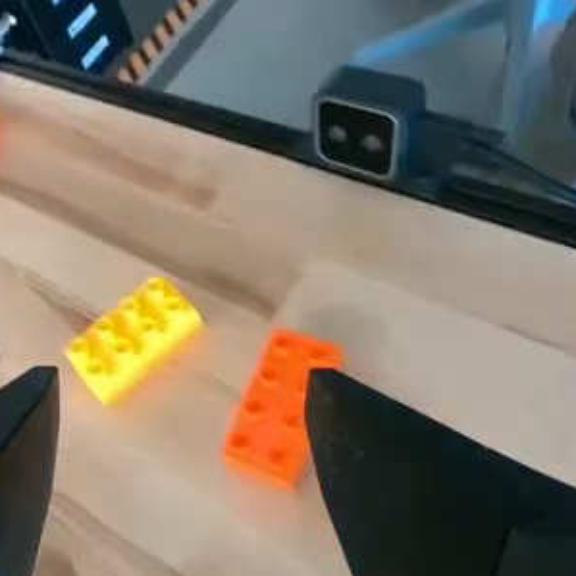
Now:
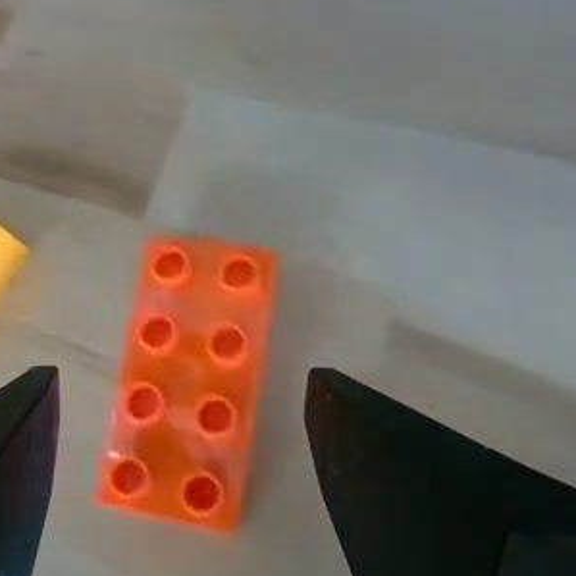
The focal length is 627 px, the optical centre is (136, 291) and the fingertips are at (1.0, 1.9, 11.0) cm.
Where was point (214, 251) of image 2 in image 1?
[308, 342]
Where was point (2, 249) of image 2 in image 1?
[192, 320]
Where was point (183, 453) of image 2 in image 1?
[272, 436]
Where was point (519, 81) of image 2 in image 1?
[506, 289]
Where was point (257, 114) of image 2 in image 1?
[349, 277]
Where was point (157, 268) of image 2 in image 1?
[276, 345]
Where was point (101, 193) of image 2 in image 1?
[252, 304]
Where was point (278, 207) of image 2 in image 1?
[350, 329]
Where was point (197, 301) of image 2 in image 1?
[294, 365]
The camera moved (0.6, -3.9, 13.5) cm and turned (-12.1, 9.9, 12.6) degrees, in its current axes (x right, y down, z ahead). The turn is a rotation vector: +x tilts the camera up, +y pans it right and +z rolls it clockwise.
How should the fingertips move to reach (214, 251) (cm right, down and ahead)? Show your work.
Match in image 1: (308, 342)
Lens distortion: small
With the camera's turn undone = (308, 342) rotated by (12.1, -9.9, -12.6) degrees = (190, 184)
Shift in y = 184 - 251 = -67 px
Pixels from centre = 184 - 291 = -107 px
Depth = (focal length × move down - pixels from centre × move ahead) / shift = (627 × (-3.9) - (-107) × 13.5) / (-67) = (-2445.3 - (-1444.5)) / (-67) = -1000.8 / (-67) = 14.9 cm
Right of the camera = (x - centre x) × depth / focal length = (214 - 136) × 14.9 / 627 = 1.9 cm
Down from the camera = (y - centre y) × depth / focal length = (251 - 291) × 14.9 / 627 = -1.0 cm
From the fingertips = (right, down, depth) - fingertips = (1.9, -1.0, 14.9) - (1.0, 1.9, 11.0) = (0.9, -2.9, 3.9) cm
Between the fingers? no
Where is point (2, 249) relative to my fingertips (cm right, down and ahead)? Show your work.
Match in image 1: (192, 320)
Lens distortion: small
With the camera's turn undone = (192, 320) rotated by (12.1, -9.9, -12.6) degrees = (74, 186)
Shift in x = 74 - 2 = 72 px
Pixels from centre = 74 - 136 = -62 px
Depth = (focal length × move right - pixels from centre × move ahead) / shift = (627 × 0.6 - (-62) × 13.5) / 72 = (376.2 - (-837)) / 72 = 1213.2 / 72 = 16.9 cm
Right of the camera = (x - centre x) × depth / focal length = (2 - 136) × 16.9 / 627 = -3.6 cm
Down from the camera = (y - centre y) × depth / focal length = (249 - 291) × 16.9 / 627 = -1.1 cm
From the fingertips = (right, down, depth) - fingertips = (-3.6, -1.1, 16.9) - (1.0, 1.9, 11.0) = (-4.6, -3.0, 5.9) cm
Between the fingers? no
